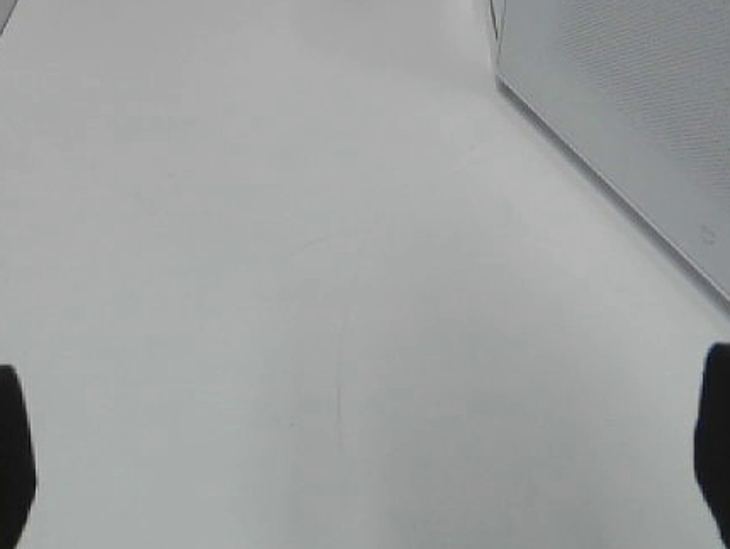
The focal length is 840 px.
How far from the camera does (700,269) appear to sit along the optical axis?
42.4 centimetres

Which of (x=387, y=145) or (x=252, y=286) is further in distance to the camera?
(x=387, y=145)

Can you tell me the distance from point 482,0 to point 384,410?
0.325 metres

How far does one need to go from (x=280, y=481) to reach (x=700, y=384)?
0.196 m

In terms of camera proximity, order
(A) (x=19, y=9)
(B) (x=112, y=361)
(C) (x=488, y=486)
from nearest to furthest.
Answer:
(C) (x=488, y=486)
(B) (x=112, y=361)
(A) (x=19, y=9)

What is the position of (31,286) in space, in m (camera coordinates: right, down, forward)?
(-0.176, 0.006, 0.445)

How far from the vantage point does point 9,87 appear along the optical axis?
1.784 feet

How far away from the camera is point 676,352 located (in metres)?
0.408

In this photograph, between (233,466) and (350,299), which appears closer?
(233,466)

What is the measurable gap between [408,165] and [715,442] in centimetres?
38.0

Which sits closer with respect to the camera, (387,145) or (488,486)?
(488,486)

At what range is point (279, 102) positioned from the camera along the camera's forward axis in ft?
1.721

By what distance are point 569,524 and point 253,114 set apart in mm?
299

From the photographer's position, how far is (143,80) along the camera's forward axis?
54.3 centimetres

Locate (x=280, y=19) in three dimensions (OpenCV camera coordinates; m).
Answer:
(-0.059, -0.179, 0.576)

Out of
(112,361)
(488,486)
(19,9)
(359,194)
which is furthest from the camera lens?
(19,9)

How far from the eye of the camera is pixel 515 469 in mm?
376

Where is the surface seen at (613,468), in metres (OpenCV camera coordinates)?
(0.107, 0.082, 0.375)

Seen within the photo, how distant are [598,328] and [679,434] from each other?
0.197 ft

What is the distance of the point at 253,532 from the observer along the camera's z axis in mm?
365

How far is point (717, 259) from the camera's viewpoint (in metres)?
0.409

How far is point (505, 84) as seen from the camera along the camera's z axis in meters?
0.526

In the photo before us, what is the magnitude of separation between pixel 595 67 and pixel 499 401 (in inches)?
6.99
